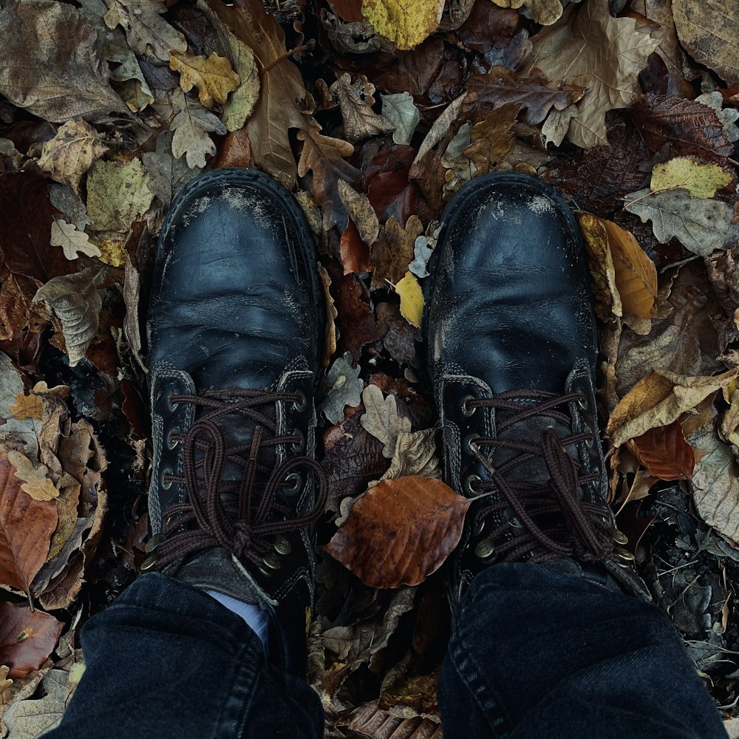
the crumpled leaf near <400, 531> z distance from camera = 0.58 meters
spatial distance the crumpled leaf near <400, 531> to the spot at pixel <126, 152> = 0.31 meters
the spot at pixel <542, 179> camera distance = 0.62 meters
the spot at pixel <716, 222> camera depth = 0.59 meters
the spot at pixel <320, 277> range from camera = 0.64 meters
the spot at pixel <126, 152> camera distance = 0.61 meters
